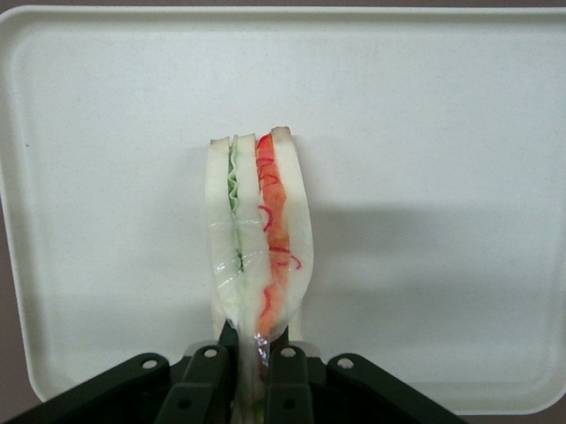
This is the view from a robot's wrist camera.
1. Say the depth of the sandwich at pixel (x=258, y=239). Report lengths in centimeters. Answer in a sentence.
The sandwich at pixel (x=258, y=239) is at a depth of 15.1 centimeters.
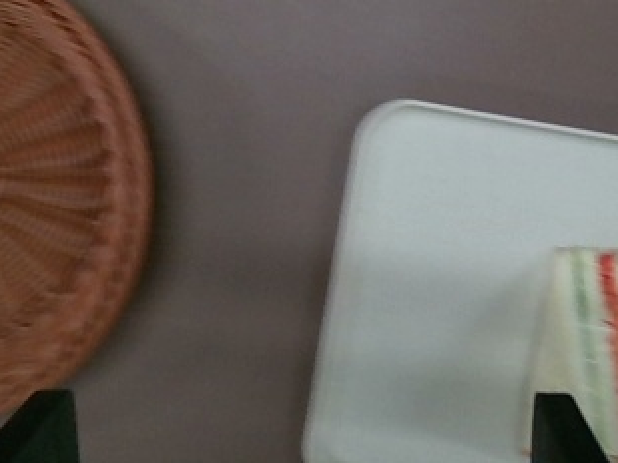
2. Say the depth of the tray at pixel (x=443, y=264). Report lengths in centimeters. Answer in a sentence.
The tray at pixel (x=443, y=264) is at a depth of 50.7 centimeters.
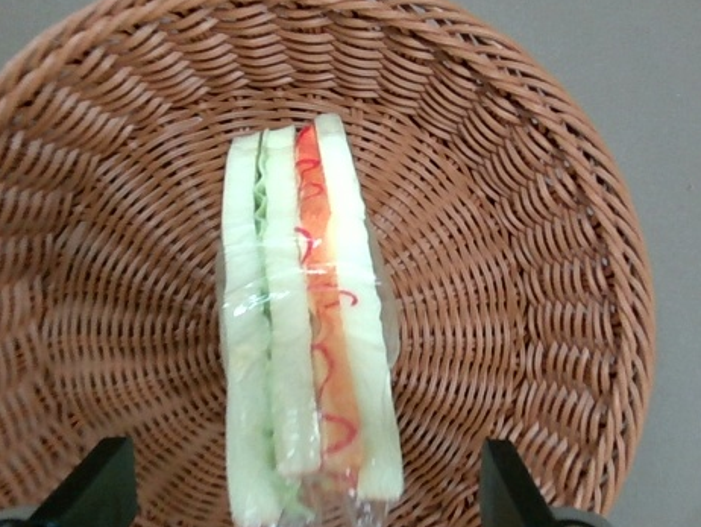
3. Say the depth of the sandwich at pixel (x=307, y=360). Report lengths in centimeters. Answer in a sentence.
The sandwich at pixel (x=307, y=360) is at a depth of 17.4 centimeters.
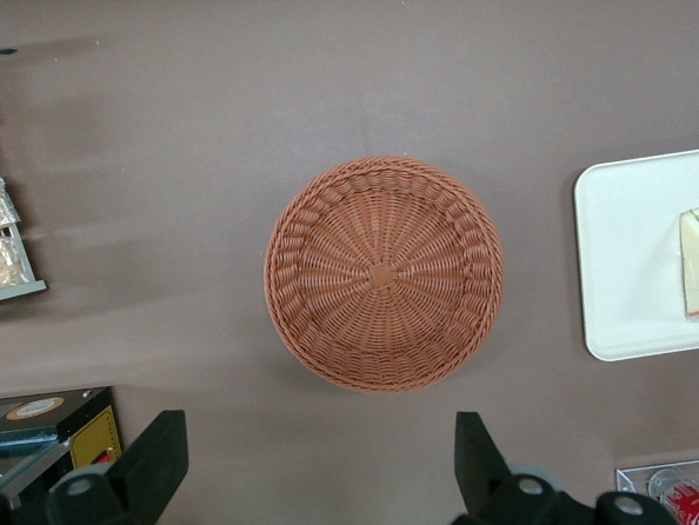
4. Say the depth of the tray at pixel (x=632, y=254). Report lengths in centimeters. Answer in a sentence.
The tray at pixel (x=632, y=254) is at a depth of 59.8 centimeters.
